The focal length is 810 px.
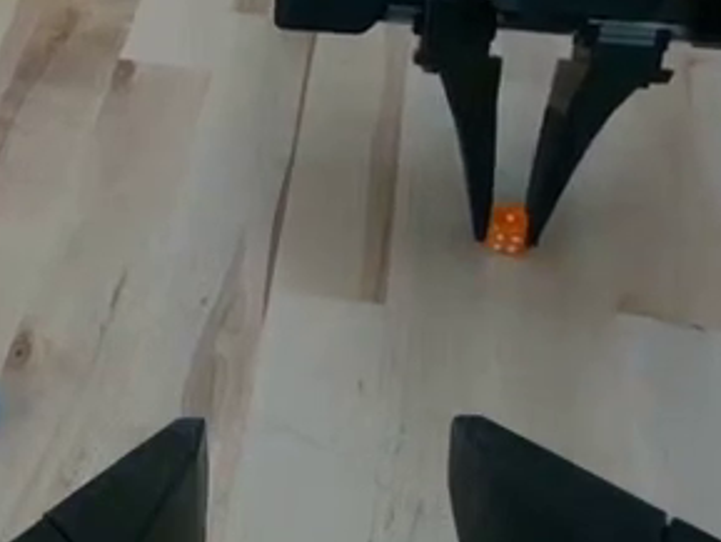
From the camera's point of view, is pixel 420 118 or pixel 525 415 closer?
pixel 525 415

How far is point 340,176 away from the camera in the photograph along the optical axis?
34.0cm

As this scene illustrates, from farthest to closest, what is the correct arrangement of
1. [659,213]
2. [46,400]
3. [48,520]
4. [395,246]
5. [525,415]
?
1. [659,213]
2. [395,246]
3. [525,415]
4. [46,400]
5. [48,520]

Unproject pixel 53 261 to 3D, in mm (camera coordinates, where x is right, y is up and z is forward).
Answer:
(-117, 4, 297)

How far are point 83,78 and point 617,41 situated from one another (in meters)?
0.22

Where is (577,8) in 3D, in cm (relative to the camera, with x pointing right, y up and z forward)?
(6.0, 7.3, 23.9)

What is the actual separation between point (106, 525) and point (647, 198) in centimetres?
32.4

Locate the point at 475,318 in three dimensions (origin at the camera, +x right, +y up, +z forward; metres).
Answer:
(0.042, -0.018, 0.309)

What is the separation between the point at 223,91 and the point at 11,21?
0.11 metres

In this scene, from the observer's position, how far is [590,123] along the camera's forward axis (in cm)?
30.2

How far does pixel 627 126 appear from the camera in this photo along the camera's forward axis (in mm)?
379

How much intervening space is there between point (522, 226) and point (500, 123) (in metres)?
0.07

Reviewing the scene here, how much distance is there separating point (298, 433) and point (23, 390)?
96 mm

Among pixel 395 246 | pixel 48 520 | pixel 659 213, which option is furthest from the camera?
pixel 659 213

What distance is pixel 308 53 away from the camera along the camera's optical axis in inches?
14.94

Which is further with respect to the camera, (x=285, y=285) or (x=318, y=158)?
(x=318, y=158)

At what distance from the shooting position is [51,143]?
1.078ft

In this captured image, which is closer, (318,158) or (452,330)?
(452,330)

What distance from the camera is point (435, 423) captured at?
0.28m

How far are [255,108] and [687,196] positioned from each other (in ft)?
0.61

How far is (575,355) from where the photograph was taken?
0.31 meters

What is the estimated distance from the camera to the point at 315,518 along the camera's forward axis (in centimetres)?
25.6

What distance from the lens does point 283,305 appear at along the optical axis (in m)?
0.30
